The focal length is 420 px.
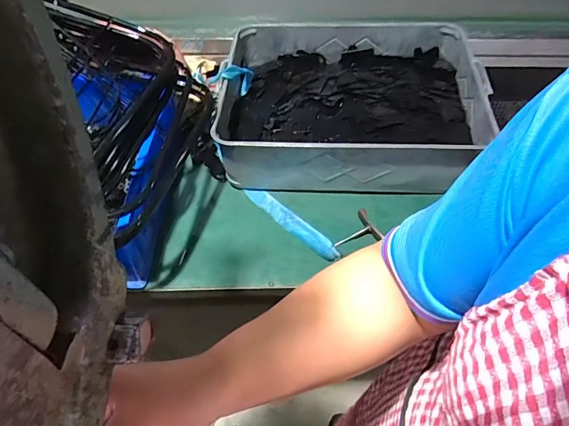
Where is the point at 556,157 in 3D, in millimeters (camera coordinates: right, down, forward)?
(145, -29, 226)

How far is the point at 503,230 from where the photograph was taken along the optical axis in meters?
0.264

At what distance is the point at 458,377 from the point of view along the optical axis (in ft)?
0.928

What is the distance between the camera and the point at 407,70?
0.915m

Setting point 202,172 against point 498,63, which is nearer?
point 202,172

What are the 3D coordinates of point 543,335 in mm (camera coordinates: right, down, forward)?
(136, 65, 223)

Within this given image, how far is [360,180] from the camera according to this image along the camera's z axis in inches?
30.55

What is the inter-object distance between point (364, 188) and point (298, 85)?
29.3 centimetres

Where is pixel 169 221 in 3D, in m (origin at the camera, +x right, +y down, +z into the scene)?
(-0.206, 0.015, 0.758)

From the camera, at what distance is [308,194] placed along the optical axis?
0.812 meters

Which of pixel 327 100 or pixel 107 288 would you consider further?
pixel 327 100

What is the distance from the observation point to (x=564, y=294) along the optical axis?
21.3 centimetres

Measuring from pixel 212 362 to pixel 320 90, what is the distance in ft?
2.360

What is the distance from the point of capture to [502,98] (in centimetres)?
100.5

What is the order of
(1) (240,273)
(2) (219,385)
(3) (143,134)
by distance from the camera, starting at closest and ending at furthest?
(2) (219,385), (1) (240,273), (3) (143,134)

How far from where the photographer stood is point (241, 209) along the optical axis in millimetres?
798

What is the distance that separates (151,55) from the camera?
0.745m

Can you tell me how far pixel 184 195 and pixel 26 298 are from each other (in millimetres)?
690

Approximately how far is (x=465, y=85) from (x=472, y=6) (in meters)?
0.524

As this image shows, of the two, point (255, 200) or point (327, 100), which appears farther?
point (327, 100)

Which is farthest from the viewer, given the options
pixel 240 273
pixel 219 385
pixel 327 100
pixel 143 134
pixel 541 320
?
pixel 327 100

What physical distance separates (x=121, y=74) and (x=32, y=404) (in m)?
0.755
